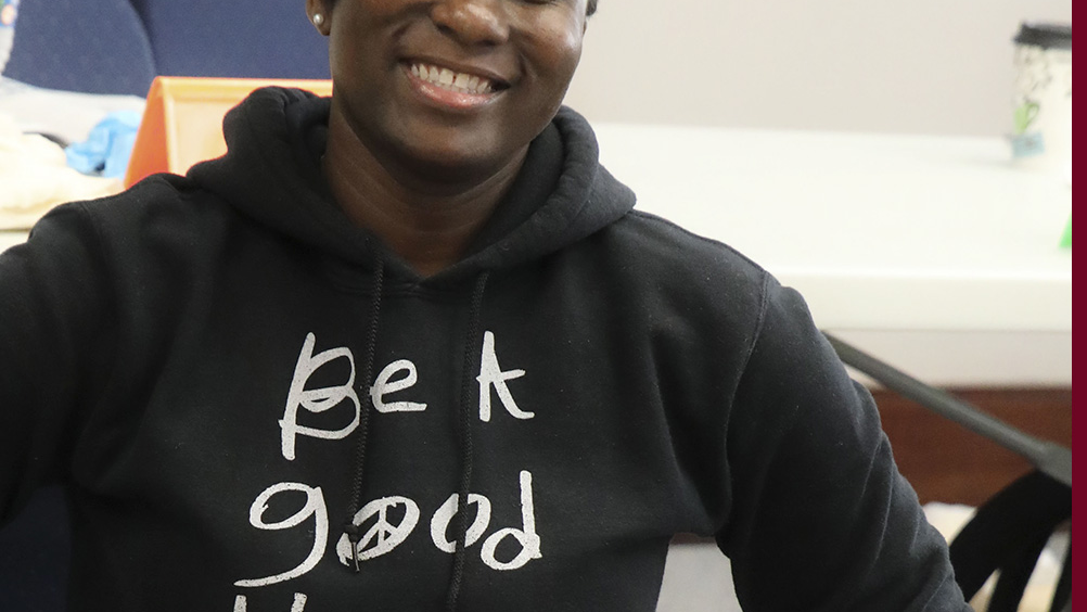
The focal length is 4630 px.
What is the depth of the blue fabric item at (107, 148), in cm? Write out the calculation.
Edge pixels: (65, 148), (133, 148)
Real size ~ 4.2 cm
Apparent size = 133 - 65 = 68 px
Distance = focal length * real size / apparent size = 4630 * 4.2 / 68 = 286.0 cm
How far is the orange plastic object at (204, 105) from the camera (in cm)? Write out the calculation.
Edge pixels: (137, 133), (332, 90)
Real size ~ 11.7 cm
Apparent size = sqrt((332 - 137)**2 + (133 - 90)**2) = 200 px
Distance = focal length * real size / apparent size = 4630 * 11.7 / 200 = 270.9 cm
